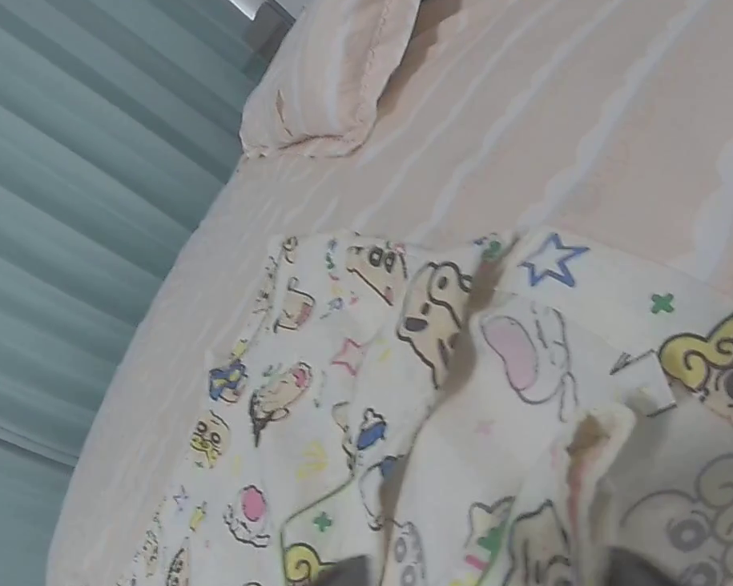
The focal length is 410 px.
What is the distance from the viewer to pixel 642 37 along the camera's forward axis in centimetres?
19.4

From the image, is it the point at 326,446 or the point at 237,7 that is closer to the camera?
the point at 326,446

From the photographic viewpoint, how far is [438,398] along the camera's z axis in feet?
0.496

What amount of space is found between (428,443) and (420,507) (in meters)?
0.024

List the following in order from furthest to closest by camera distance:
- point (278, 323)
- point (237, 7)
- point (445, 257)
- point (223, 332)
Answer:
point (237, 7), point (223, 332), point (278, 323), point (445, 257)

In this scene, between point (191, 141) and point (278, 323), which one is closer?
point (278, 323)

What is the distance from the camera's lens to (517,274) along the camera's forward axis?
5.69 inches

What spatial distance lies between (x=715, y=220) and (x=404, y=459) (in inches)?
5.73

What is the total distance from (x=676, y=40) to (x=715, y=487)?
23.3 centimetres

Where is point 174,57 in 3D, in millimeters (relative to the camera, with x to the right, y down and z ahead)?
(-705, -823, 1370)

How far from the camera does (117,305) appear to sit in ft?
4.735

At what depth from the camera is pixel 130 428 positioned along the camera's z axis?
2.093ft

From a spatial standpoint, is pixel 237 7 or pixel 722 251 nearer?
pixel 722 251

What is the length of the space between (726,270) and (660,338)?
0.120 feet

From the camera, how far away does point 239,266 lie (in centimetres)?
52.2

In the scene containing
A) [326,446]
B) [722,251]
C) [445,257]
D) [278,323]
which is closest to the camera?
[722,251]

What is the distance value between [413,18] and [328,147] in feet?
0.603

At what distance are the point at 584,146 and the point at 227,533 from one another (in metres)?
0.299

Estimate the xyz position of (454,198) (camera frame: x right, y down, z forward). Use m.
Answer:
(0.050, -0.056, 0.240)

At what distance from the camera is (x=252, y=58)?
4.951 feet

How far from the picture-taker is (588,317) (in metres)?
0.115

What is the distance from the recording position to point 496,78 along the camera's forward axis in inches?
11.56

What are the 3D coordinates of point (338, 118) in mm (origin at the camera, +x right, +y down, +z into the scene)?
(-37, -195, 465)
